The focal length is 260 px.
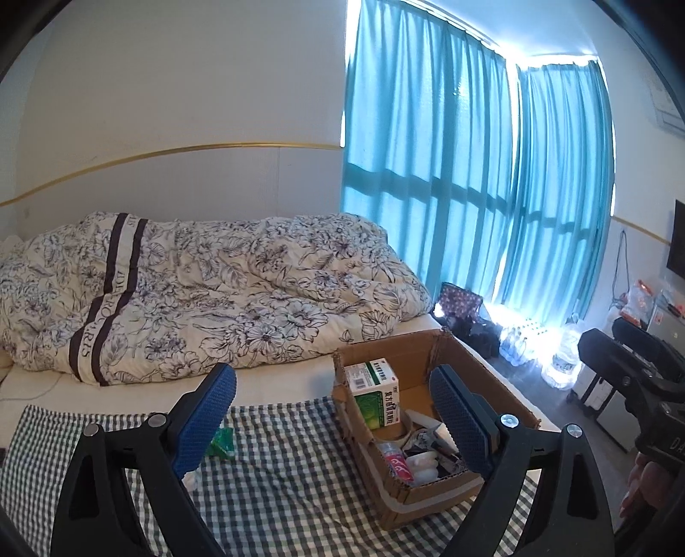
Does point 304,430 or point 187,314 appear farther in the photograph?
point 187,314

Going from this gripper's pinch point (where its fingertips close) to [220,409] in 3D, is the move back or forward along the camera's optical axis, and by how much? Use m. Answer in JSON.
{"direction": "back", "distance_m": 0.038}

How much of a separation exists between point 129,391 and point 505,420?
693 mm

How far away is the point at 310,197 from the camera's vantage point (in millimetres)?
1277

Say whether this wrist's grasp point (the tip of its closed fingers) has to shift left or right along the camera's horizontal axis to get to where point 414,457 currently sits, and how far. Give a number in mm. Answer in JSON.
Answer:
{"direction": "right", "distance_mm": 123}

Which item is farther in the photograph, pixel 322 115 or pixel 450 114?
pixel 450 114

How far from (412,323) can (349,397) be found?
477 millimetres

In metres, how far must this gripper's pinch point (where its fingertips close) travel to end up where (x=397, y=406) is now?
0.311

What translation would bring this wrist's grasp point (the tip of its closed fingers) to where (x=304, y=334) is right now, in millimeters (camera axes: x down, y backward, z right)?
(61, -486, -65)

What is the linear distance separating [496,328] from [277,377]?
1787mm

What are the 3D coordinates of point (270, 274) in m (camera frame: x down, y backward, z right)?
(-0.058, -0.789, -0.188)

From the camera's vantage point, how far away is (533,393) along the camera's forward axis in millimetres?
1233

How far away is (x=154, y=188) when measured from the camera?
3.198 ft

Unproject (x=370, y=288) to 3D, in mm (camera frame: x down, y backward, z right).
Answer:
(-13, -715, 106)

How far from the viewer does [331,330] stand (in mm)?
625

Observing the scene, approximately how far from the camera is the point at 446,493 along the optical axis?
0.718 ft

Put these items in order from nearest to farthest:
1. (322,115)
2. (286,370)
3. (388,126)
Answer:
(286,370) → (322,115) → (388,126)

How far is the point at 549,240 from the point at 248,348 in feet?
7.364

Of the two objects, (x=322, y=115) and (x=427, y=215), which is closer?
(x=322, y=115)

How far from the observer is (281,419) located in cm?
45.0

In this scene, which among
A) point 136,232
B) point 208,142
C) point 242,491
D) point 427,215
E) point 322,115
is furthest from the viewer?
point 427,215

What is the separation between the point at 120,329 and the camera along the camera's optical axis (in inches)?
21.17

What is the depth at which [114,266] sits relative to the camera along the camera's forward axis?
658 mm

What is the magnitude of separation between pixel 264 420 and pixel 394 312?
0.410 meters

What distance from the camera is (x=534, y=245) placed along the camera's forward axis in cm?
171.5

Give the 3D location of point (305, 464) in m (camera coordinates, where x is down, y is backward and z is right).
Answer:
(0.280, -0.367, -0.044)

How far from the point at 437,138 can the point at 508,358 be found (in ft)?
5.168
